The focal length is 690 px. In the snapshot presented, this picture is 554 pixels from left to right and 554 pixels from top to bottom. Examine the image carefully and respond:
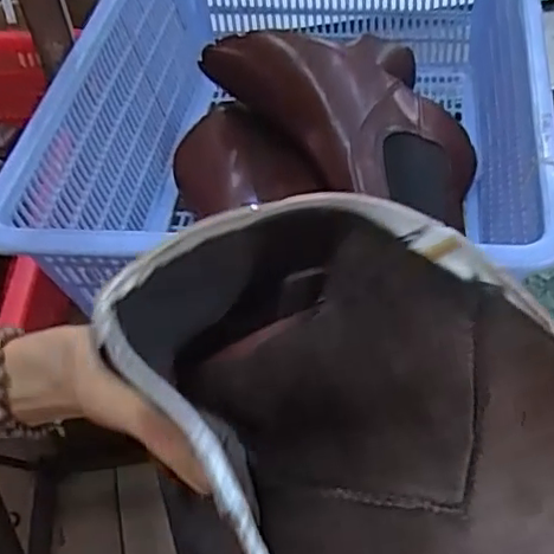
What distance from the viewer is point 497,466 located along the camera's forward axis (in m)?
0.246

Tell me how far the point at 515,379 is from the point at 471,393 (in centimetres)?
1.6

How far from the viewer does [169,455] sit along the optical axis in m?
0.285

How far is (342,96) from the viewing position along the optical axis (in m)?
0.601

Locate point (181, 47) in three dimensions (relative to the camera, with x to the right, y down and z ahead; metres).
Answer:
(-0.088, -0.219, 0.733)

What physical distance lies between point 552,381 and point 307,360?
0.291 ft

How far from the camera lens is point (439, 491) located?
25.2 cm

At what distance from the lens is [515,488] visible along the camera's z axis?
24.6 centimetres

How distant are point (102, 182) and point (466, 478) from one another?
1.429 feet

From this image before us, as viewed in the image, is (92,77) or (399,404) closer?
(399,404)

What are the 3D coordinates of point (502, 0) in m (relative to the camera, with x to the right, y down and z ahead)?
(0.231, -0.275, 0.715)

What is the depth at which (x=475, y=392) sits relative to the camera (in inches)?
9.39

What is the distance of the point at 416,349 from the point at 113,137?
0.445 metres

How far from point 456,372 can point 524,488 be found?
57 millimetres

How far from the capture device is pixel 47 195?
52.8 cm

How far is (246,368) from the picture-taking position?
258 millimetres

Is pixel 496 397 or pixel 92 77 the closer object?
pixel 496 397

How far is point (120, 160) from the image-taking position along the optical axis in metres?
0.626

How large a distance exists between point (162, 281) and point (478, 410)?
12.1 cm

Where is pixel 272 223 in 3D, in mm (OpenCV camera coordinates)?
(0, -17, 243)
